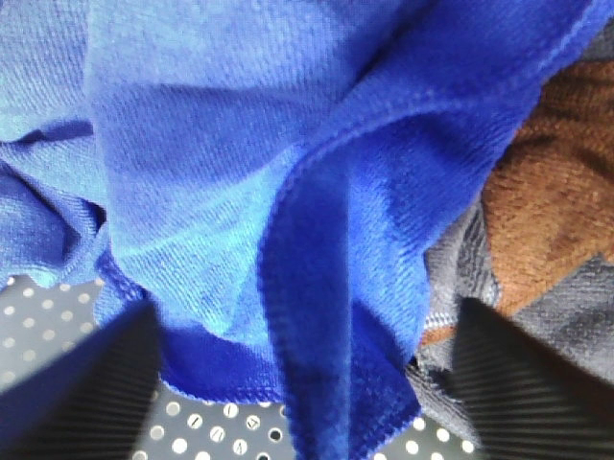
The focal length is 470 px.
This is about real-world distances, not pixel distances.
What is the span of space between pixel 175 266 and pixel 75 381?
7.2 centimetres

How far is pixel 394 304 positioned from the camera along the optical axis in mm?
145

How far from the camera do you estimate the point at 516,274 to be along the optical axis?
137mm

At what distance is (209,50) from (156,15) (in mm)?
11

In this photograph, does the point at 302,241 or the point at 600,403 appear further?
the point at 302,241

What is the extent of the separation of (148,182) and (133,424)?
0.185 ft

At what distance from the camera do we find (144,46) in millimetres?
92

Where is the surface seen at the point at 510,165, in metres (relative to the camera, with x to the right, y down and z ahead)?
(0.055, -0.012, 0.127)

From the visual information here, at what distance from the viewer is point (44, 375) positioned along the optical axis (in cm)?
8.2

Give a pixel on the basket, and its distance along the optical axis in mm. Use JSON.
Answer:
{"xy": [39, 299], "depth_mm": 207}

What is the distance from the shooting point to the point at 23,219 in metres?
0.17

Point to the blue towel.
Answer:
[239, 191]

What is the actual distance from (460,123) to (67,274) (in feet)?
0.54

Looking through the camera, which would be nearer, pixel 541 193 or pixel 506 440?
pixel 506 440

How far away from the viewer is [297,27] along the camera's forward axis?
0.287 feet

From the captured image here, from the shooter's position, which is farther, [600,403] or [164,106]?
[164,106]

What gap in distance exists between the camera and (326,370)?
9.9 cm

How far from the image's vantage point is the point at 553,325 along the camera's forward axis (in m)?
0.14

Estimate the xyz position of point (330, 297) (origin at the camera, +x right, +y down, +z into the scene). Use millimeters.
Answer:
(6, 20, 105)
